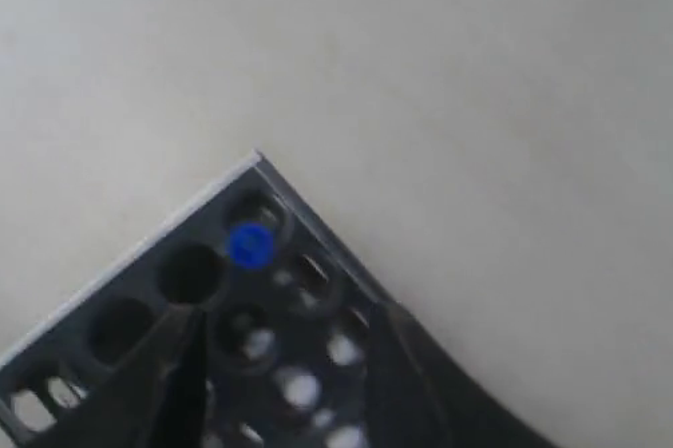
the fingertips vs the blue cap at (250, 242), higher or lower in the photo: Lower.
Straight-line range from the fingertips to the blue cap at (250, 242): 50 mm.
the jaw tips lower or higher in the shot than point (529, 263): Lower.
